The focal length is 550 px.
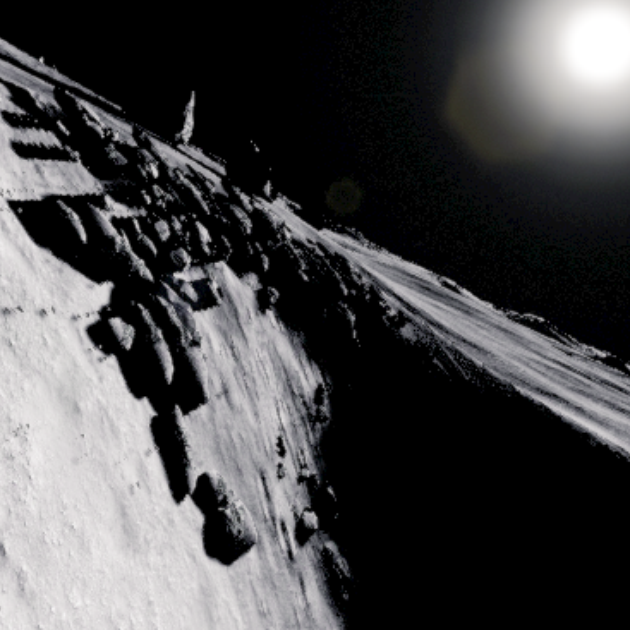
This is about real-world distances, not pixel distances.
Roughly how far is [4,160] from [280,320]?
45.7 ft

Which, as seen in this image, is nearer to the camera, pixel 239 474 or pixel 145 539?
pixel 145 539

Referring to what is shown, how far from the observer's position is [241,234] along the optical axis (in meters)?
23.2

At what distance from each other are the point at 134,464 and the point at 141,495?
0.56 metres

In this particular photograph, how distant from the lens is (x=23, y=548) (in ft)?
23.7

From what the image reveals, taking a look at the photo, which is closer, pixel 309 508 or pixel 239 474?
pixel 239 474

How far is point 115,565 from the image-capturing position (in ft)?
29.9

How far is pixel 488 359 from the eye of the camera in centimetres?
8071

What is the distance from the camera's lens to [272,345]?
21281mm

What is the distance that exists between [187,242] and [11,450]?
10678 mm

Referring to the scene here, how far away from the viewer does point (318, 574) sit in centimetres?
1811

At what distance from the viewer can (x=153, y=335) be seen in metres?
12.7

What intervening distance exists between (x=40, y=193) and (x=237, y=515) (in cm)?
888

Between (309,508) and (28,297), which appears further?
(309,508)

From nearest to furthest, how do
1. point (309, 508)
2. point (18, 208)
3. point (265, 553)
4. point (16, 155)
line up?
1. point (18, 208)
2. point (16, 155)
3. point (265, 553)
4. point (309, 508)

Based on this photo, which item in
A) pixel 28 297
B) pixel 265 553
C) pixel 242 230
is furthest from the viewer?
pixel 242 230

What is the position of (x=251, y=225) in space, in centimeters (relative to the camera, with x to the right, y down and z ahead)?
(-299, -417, 2456)

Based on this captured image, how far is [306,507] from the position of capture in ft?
61.7

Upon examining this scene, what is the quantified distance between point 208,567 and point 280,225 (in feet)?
59.9

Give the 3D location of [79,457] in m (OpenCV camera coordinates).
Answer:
(-3.86, 2.25, 9.07)

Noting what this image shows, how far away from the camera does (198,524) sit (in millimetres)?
12551

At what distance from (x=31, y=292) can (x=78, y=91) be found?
49063 millimetres

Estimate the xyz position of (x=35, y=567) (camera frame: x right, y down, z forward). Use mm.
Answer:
(-3633, 3179, 7332)
